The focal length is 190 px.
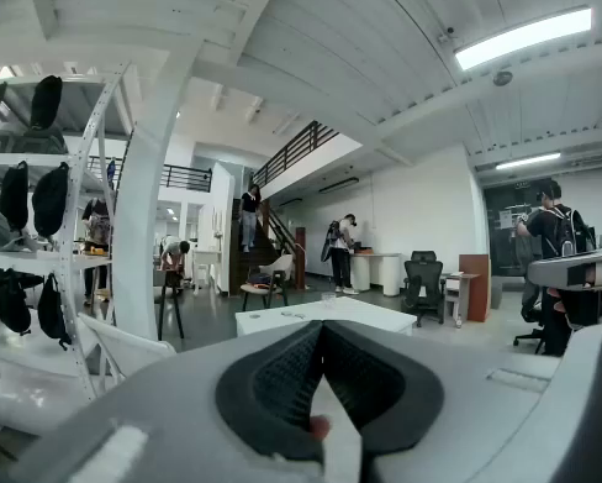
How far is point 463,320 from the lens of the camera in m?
2.06

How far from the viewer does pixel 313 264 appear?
5.44m

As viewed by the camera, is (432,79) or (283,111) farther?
(283,111)

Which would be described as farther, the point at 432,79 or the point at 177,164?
the point at 177,164

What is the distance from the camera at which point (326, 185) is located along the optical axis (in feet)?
15.64

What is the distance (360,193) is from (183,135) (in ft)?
19.83

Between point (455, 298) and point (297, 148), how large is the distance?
4.40 meters

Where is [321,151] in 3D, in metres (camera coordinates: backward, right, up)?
(-3.247, 0.366, 1.699)

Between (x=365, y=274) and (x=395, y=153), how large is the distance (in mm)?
2308

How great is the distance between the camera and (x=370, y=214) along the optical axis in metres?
3.83

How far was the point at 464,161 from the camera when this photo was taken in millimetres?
2184

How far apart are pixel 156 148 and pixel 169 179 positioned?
571.7 cm

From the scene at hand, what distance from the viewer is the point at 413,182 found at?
2.99 m

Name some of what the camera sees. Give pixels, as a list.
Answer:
- distant table (334, 315)

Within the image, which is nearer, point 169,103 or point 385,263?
point 169,103

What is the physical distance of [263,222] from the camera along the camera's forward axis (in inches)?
214.56

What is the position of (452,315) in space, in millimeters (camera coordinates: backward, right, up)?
(-2236, 2272, -1185)

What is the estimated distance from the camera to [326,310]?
1070 millimetres
